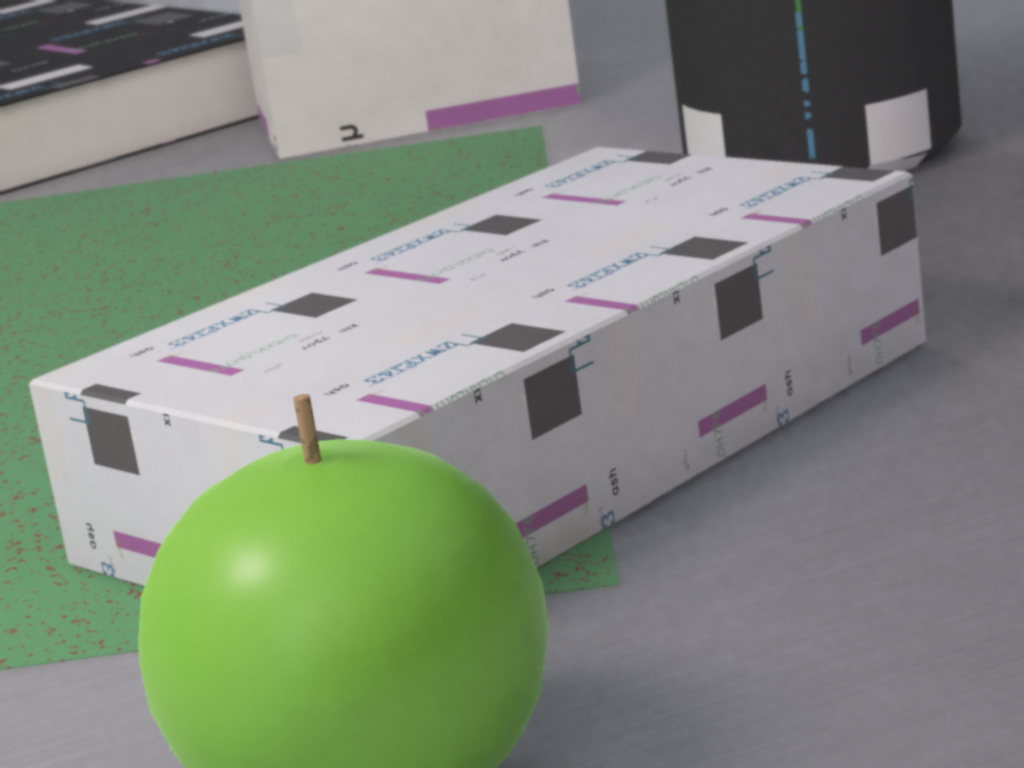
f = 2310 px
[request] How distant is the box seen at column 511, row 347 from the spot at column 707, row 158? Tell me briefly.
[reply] Best guess: 12.8 cm.
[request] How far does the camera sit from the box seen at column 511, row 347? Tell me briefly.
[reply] 42.8 cm or so.
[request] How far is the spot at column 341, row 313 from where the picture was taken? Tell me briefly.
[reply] Its depth is about 46.3 cm.
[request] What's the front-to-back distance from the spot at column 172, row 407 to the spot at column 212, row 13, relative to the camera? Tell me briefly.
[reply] That's about 47.2 cm.
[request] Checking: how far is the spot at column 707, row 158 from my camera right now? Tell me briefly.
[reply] I'd say 53.8 cm.
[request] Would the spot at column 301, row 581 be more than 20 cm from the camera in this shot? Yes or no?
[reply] yes
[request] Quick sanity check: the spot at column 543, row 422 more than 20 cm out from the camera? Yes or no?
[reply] yes
